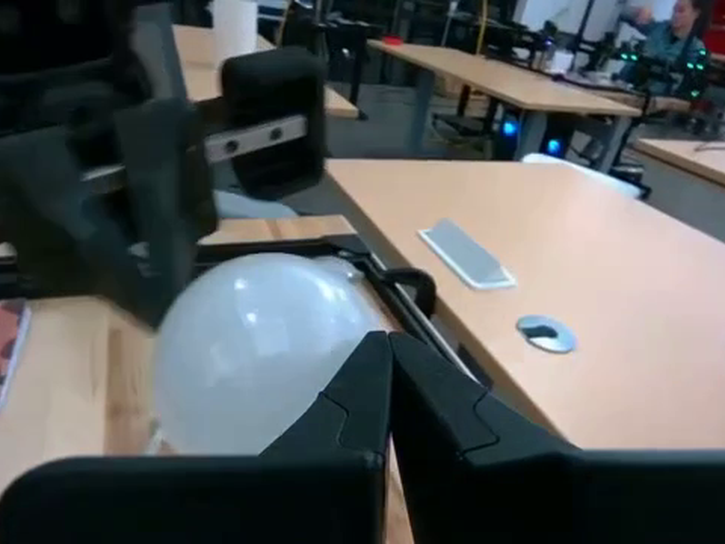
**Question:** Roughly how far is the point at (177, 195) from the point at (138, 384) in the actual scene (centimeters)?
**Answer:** about 34.6 cm

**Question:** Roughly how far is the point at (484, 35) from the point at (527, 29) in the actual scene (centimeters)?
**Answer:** about 28.9 cm

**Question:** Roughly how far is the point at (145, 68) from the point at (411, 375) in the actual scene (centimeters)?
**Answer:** about 18.1 cm

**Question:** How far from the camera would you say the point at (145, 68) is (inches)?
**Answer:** about 7.9 in

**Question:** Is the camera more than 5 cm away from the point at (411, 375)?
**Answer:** yes

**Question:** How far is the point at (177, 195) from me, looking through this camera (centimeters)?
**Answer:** about 17.3 cm

